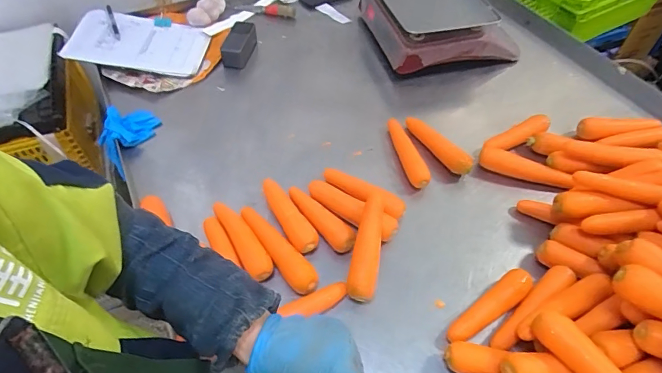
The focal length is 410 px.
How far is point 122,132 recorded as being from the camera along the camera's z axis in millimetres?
834

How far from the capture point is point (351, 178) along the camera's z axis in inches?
29.91

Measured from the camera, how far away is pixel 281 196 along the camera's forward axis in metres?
0.742

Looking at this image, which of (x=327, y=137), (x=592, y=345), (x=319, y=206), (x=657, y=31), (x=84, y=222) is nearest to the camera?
(x=84, y=222)

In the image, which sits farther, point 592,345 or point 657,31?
point 657,31

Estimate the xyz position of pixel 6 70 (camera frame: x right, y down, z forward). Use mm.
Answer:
(-891, -317, 1129)

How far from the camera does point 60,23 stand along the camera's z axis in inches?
45.27

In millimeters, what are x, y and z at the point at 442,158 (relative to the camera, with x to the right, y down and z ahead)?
(222, -56, 821)

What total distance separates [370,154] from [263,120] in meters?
0.255

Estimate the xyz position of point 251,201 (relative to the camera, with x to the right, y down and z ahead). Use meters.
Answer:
(-0.145, 0.027, 0.753)

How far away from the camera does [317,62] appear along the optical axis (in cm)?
107.6

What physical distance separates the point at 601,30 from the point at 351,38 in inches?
43.09

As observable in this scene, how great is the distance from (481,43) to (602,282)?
0.628 metres

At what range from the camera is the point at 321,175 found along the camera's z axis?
2.563 ft

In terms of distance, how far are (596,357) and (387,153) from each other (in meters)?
0.494

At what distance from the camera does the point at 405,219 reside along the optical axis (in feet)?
2.454

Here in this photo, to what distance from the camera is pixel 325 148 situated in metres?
0.847

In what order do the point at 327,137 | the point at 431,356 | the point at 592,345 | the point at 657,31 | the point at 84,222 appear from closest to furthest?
1. the point at 84,222
2. the point at 592,345
3. the point at 431,356
4. the point at 327,137
5. the point at 657,31

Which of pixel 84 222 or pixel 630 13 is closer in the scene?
pixel 84 222

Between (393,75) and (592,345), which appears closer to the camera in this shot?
(592,345)

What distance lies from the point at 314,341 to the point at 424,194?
0.497 meters

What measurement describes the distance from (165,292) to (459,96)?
0.869m

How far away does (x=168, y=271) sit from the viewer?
39.0 centimetres
